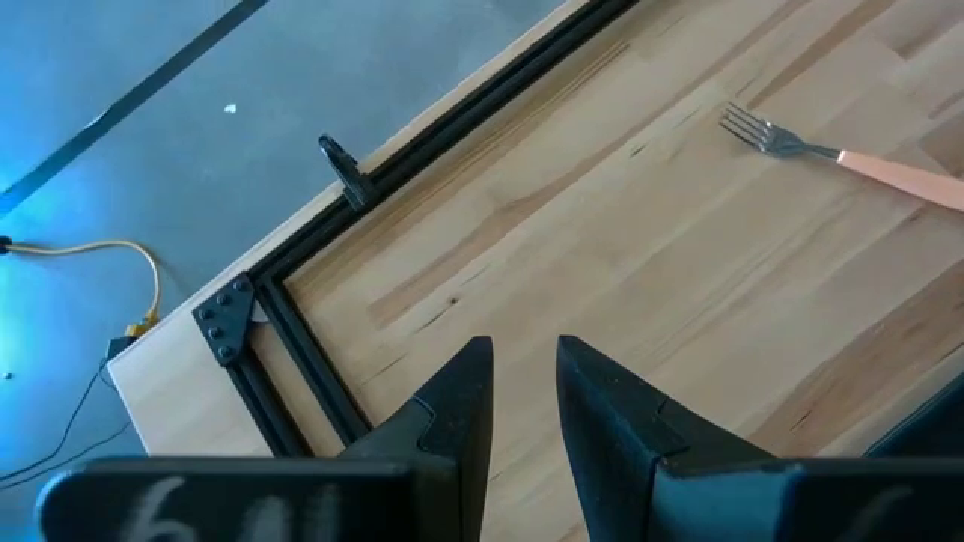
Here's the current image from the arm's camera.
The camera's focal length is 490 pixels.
Q1. in this photo, which way does the black frame rail located at (222, 315) have to slide to end up at the fork located at (939, 188): right or left?
A1. Right

Q2. If the robot picked up the black frame rail located at (222, 315), which way would it have to carry it in the image to reach the fork located at (939, 188), down or up?
A2. Up

